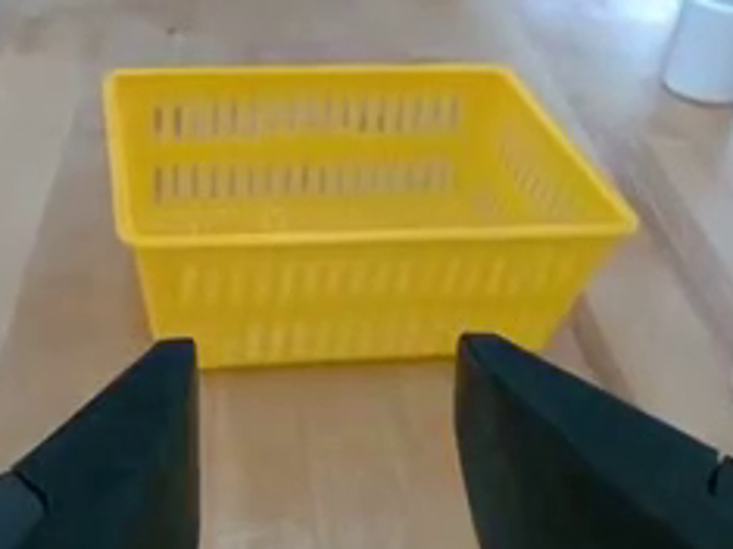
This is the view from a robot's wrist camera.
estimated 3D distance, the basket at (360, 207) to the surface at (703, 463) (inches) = 12.5
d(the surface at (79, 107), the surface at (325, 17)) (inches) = 7.2
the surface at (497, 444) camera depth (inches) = 3.8
